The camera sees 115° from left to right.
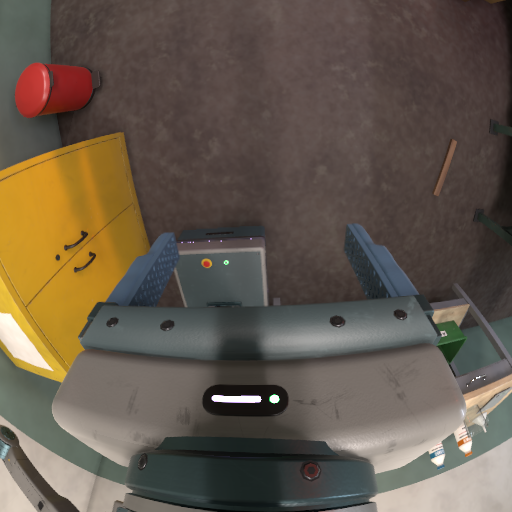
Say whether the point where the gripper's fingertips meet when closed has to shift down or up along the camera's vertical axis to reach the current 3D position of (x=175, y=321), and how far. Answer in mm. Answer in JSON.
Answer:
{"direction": "down", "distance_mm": 30}

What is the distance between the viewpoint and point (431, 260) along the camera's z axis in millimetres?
1406

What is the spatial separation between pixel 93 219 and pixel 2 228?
44.4 cm

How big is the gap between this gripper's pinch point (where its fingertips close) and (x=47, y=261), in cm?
80.7

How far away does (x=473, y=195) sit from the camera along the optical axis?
3.776ft

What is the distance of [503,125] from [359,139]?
0.946m

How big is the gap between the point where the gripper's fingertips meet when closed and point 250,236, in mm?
1028

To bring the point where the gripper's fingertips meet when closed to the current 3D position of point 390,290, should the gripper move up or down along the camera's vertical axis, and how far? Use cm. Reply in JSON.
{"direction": "down", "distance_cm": 2.4}

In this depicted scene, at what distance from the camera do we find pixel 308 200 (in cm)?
124.8

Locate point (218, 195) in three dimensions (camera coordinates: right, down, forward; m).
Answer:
(-0.188, -0.303, 1.249)

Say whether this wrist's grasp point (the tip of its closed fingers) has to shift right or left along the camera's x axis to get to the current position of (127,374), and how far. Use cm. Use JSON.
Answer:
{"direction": "left", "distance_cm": 3.6}

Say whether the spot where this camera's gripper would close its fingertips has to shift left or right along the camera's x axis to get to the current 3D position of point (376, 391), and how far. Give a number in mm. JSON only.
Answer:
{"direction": "right", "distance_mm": 25}

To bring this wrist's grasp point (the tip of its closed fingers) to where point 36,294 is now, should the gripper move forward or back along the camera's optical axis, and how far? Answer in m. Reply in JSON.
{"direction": "forward", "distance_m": 0.406}

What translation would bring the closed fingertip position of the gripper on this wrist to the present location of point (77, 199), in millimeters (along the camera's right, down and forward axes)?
(-663, -199, 609)

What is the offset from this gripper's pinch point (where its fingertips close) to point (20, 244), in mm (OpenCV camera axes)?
(-672, -23, 346)

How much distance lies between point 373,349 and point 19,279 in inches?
32.50

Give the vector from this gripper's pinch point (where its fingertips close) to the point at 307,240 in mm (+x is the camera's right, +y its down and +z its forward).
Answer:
(277, -74, 1203)

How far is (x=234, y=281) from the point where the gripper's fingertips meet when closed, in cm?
105.0

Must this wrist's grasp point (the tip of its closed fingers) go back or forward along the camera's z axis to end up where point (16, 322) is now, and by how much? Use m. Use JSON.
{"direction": "forward", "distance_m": 0.360}

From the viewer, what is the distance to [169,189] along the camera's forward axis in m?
1.235
